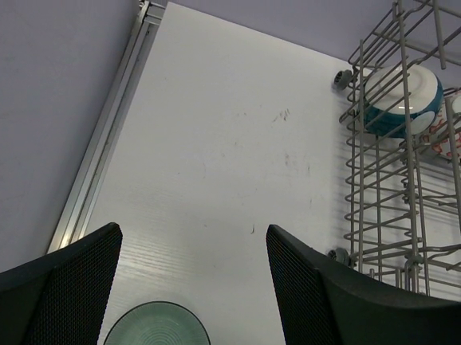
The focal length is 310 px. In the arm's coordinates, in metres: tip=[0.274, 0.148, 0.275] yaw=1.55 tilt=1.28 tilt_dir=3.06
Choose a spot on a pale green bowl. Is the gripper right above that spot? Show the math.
Pale green bowl: pixel (159, 343)
Where the gripper would land: (157, 286)
Offset right in the picture: about 0.004 m
Offset up in the picture: about -0.064 m
Picture right, in the arm's axes = (cos(yaw), sin(yaw)) = (cos(1.55), sin(1.55)) = (0.021, 1.000)
Picture up, in the arm's axes = (-sin(yaw), cos(yaw)) = (-1.000, 0.021)
Move = offset right * picture right + offset up * picture up = 0.004 * (0.021, 1.000) + (-0.064) * (-1.000, 0.021) = (0.064, 0.003) m
Goal = tip + move = (0.274, 0.148) + (0.064, 0.003) = (0.338, 0.151) m
Distance to move = sqrt(0.064^2 + 0.003^2) = 0.064 m
Lined up (within 0.02 m)? 0.064 >= 0.02, so no
